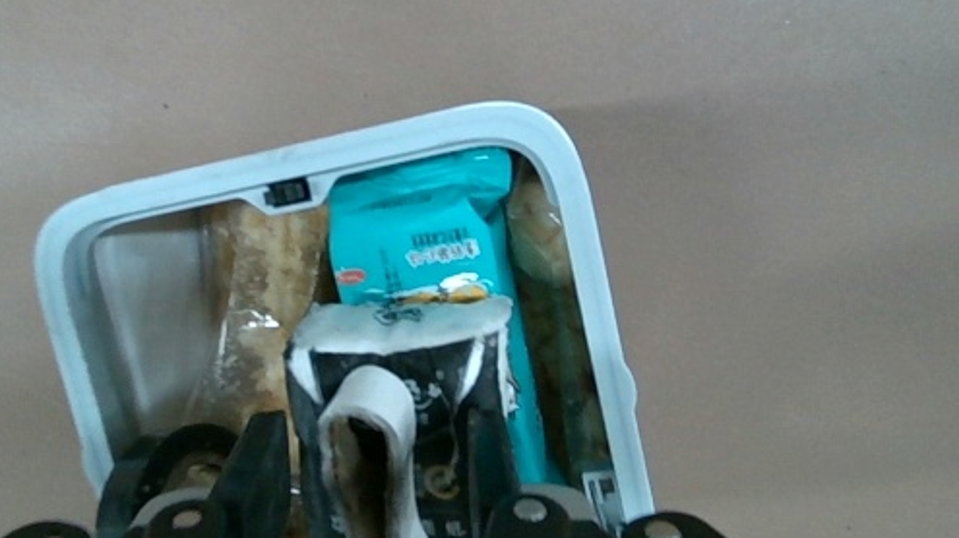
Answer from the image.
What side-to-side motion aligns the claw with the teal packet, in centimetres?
Right 0.9 cm
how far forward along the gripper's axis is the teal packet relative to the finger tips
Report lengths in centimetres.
3.9 cm
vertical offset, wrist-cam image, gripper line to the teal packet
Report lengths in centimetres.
Up 4.2 cm
